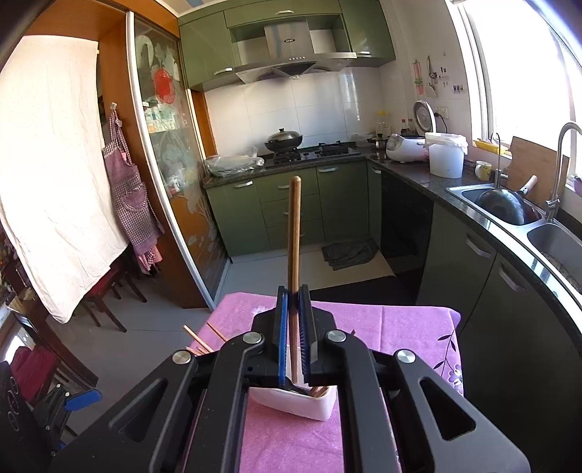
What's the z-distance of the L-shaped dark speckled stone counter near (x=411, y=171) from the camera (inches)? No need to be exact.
Somewhere near 42 inches.
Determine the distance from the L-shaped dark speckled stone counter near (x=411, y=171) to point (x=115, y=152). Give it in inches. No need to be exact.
My estimate is 66 inches.
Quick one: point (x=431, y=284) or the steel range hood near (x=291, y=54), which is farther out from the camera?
The steel range hood near (x=291, y=54) is the farther one.
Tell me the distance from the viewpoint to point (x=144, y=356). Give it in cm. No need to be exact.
Its depth is about 119 centimetres.
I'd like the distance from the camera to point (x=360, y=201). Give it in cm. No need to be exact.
Roughly 175 centimetres from the viewpoint.
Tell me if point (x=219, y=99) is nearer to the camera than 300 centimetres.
Yes
